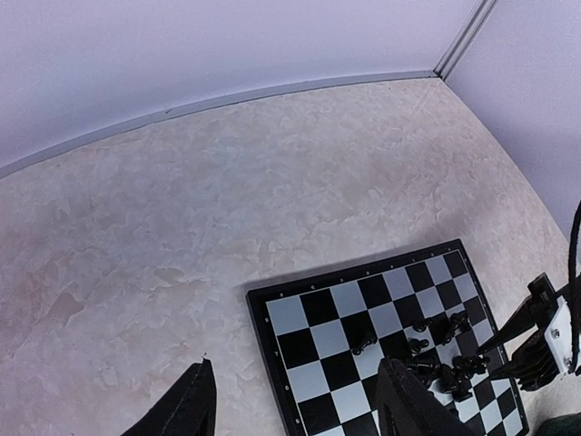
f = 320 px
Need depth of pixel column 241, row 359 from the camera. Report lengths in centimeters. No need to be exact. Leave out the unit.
27
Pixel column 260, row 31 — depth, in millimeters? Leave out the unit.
383
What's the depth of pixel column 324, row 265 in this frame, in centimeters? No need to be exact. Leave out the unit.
34
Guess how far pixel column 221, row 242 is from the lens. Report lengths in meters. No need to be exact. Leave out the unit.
0.32
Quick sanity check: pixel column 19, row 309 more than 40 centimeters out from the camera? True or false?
false
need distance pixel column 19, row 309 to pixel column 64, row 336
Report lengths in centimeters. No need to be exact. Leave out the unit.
6
